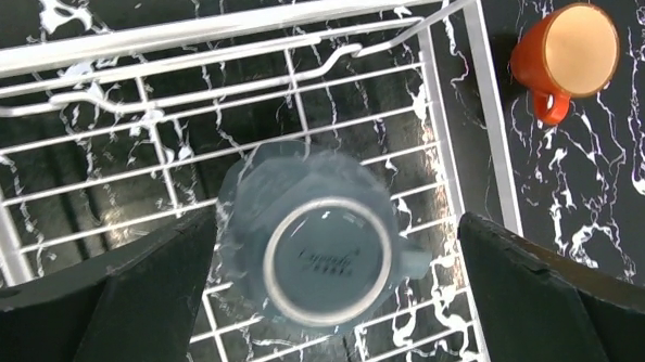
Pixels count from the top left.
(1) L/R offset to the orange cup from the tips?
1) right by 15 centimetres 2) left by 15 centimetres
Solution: 1
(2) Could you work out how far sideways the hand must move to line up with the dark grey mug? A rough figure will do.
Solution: Left by 1 centimetre
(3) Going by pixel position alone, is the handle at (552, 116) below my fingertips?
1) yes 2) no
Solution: 2
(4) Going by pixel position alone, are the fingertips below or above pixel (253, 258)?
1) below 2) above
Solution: 2
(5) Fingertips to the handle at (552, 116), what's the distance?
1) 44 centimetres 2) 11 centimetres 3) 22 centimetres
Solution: 3
